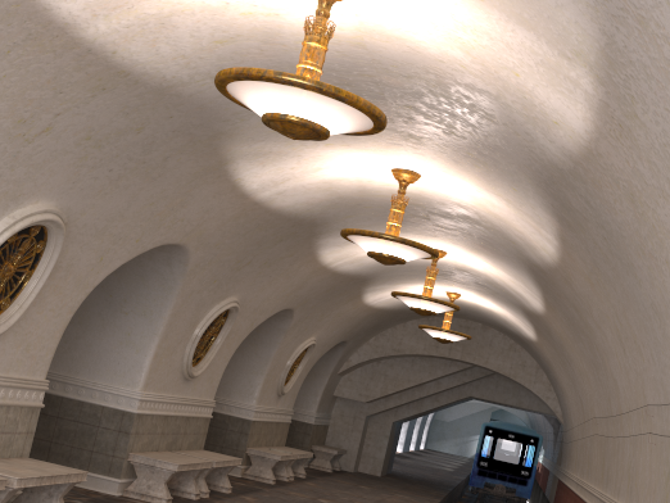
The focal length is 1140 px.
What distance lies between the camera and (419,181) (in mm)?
11790

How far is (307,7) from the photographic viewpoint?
730 cm

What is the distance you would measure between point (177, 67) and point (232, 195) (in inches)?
138

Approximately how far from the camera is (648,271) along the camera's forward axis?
7.56m

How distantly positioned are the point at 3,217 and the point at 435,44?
361 centimetres

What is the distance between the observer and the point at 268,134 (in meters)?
10.2

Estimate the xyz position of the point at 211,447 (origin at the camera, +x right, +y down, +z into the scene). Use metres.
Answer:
(-2.08, 3.30, 19.28)

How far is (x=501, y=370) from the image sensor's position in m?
25.2

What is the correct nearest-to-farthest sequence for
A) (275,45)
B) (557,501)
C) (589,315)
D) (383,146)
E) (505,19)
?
1. (505,19)
2. (275,45)
3. (383,146)
4. (589,315)
5. (557,501)

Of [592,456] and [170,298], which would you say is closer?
[170,298]

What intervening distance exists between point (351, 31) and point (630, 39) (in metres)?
2.93

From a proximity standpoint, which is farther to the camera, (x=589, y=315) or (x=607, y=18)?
(x=589, y=315)

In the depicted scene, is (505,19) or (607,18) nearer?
(607,18)

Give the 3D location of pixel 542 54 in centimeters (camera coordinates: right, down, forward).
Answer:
(113, -107, 623)

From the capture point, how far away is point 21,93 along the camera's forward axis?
7.66 meters

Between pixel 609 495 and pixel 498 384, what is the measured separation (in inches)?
579

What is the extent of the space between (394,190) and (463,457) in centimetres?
5017

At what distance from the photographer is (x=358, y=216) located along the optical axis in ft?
45.9

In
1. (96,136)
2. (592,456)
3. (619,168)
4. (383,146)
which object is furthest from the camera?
(592,456)

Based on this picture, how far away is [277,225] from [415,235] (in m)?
2.48

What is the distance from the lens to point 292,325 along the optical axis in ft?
61.9

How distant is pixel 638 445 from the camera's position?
412 inches

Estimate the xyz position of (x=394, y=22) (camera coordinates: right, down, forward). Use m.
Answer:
(0.38, -1.41, 7.17)
